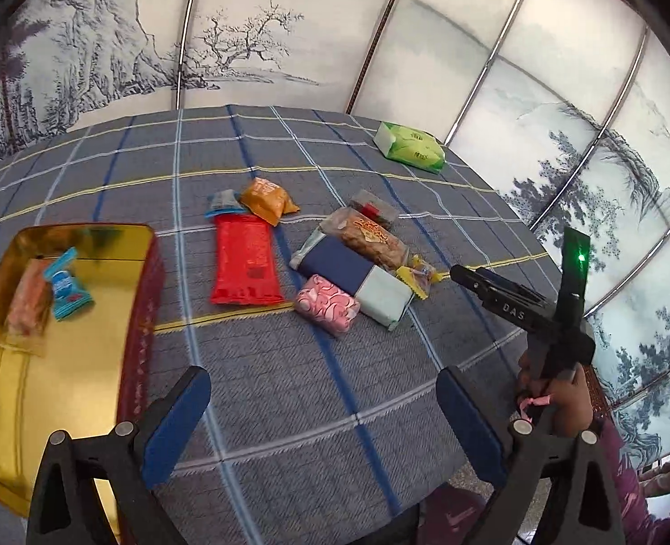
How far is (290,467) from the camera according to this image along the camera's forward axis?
0.514 ft

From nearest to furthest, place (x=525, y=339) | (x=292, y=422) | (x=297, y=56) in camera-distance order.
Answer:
(x=292, y=422) → (x=525, y=339) → (x=297, y=56)

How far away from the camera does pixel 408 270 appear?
28.9cm

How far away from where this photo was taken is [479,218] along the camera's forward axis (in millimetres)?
498

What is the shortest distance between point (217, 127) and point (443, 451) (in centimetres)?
57.0

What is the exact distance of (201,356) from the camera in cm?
18.8

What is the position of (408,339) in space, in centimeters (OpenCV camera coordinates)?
(7.2, 6.4, 25.8)

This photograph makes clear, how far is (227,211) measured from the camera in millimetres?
269

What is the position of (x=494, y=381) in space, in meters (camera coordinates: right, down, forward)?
(0.181, 0.118, 0.257)

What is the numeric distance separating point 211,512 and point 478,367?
0.929ft

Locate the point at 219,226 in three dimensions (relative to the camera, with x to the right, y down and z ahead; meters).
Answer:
(-0.116, -0.048, 0.261)

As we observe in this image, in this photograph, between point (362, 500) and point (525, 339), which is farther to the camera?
point (525, 339)

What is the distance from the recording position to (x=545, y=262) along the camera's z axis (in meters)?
0.51

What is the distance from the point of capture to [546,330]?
0.18 meters

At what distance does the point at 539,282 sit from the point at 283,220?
485 mm

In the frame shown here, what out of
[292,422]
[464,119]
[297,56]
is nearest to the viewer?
[292,422]

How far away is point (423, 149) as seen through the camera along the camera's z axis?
0.51 metres

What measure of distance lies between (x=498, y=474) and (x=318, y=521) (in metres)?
0.15

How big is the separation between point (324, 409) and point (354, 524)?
9.6 centimetres

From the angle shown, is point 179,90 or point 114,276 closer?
point 114,276

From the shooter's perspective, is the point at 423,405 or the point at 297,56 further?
the point at 297,56

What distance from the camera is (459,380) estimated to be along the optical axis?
0.09 m

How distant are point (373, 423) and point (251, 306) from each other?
140mm
